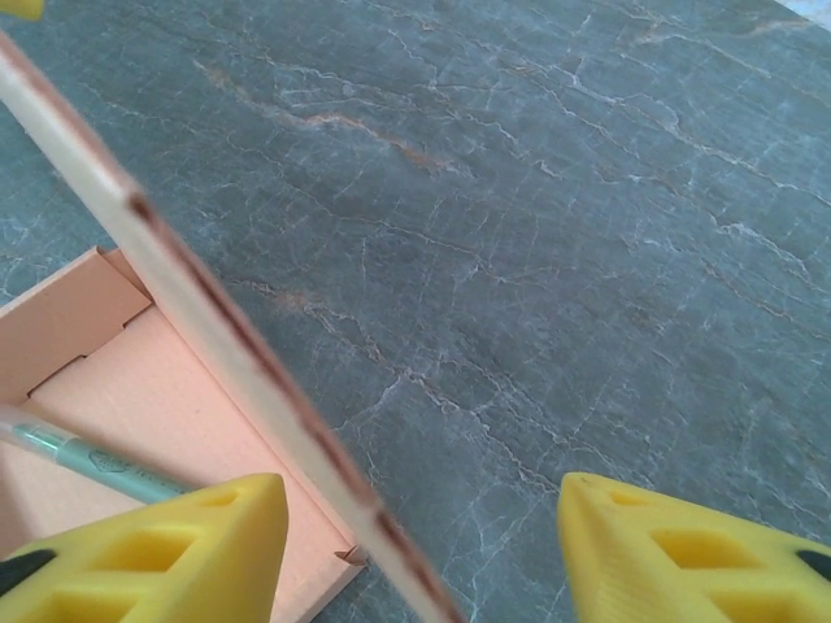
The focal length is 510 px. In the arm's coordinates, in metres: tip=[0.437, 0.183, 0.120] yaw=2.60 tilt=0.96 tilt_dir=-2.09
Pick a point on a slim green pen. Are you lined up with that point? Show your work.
Slim green pen: at (27, 431)
Spot straight below the gripper: (432, 540)
Offset right in the image ≈ -0.156 m
Offset up in the image ≈ 0.038 m
Image right, in the arm's axes = (cos(yaw), sin(yaw)) = (cos(2.60), sin(2.60)) = (-0.857, 0.516)
Image up, in the arm's axes = (-sin(yaw), cos(yaw)) = (-0.516, -0.857)
Move = offset right × image right + offset up × image up = -0.156 × (-0.857, 0.516) + 0.038 × (-0.516, -0.857) = (0.114, -0.113) m
Goal = tip + move = (0.437, 0.183) + (0.114, -0.113) = (0.551, 0.070) m
Length of the move = √(0.114² + (-0.113)²) = 0.161 m
Lined up (within 0.02 m)? 0.161 ≥ 0.02, so no
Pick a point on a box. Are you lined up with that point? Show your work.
Box: at (127, 349)
Spot straight below the gripper: (432, 540)
Offset right in the image ≈ -0.131 m
Offset up in the image ≈ 0.075 m
Image right, in the arm's axes = (cos(yaw), sin(yaw)) = (cos(2.60), sin(2.60)) = (-0.857, 0.516)
Image up, in the arm's axes = (-sin(yaw), cos(yaw)) = (-0.516, -0.857)
Move = offset right × image right + offset up × image up = -0.131 × (-0.857, 0.516) + 0.075 × (-0.516, -0.857) = (0.074, -0.132) m
Goal = tip + move = (0.437, 0.183) + (0.074, -0.132) = (0.511, 0.051) m
Length of the move = √(0.074² + (-0.132)²) = 0.151 m
Lined up (within 0.02 m)? 0.151 ≥ 0.02, so no
